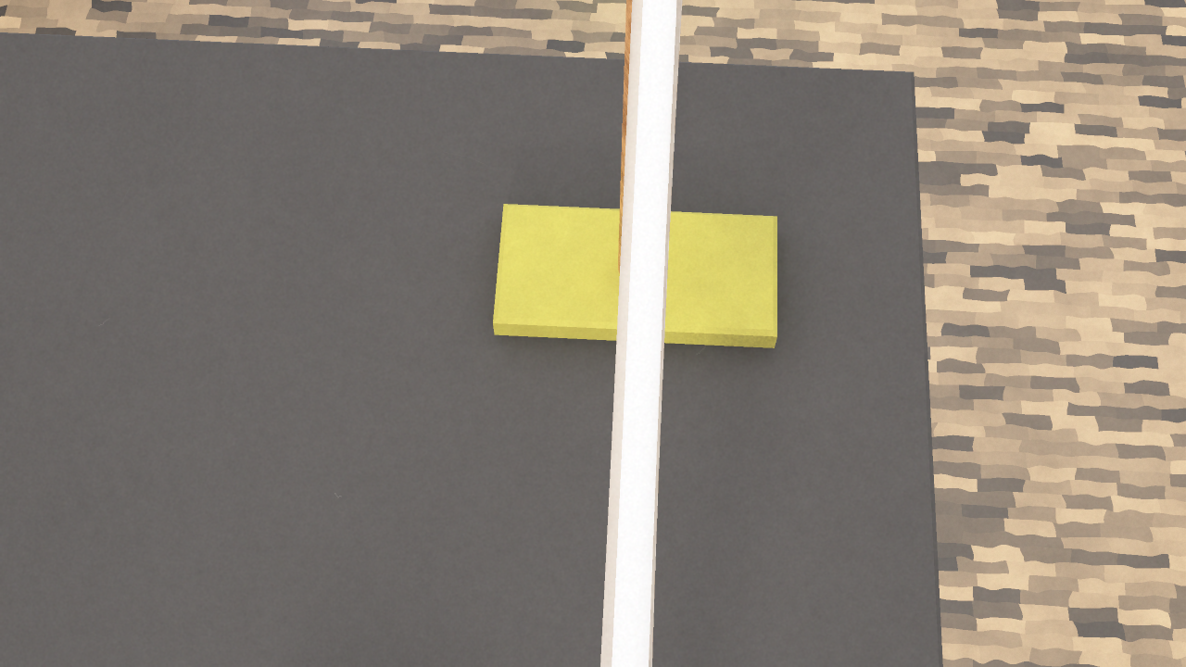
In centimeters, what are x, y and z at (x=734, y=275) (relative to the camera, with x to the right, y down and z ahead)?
(5.8, -2.4, 59.7)

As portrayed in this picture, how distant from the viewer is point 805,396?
1.938 ft

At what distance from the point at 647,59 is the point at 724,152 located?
1.206 ft

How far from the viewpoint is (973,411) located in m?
1.412

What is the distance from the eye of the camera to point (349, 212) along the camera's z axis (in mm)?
627

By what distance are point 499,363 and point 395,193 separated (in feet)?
0.306

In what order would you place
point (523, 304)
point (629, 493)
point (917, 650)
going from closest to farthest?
point (629, 493), point (917, 650), point (523, 304)

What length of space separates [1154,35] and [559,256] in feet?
3.988

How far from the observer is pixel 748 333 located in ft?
1.928

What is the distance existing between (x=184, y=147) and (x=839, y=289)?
0.289 m

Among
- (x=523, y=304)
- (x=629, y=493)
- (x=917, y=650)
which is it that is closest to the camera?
(x=629, y=493)

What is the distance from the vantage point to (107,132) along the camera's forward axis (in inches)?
25.37

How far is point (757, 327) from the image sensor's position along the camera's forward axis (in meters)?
0.587

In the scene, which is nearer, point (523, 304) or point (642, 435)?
point (642, 435)

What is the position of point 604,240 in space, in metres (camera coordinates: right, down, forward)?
(0.005, -0.038, 0.604)

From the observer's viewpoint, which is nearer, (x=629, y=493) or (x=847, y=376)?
(x=629, y=493)

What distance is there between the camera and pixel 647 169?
0.905 feet

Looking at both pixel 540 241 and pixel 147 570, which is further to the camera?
pixel 540 241

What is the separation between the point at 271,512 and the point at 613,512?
275mm

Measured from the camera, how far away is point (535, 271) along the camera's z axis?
0.598m

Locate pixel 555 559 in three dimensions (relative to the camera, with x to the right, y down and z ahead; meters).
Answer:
(-0.014, 0.086, 0.562)

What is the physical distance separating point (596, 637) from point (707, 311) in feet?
0.450

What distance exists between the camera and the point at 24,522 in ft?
1.865
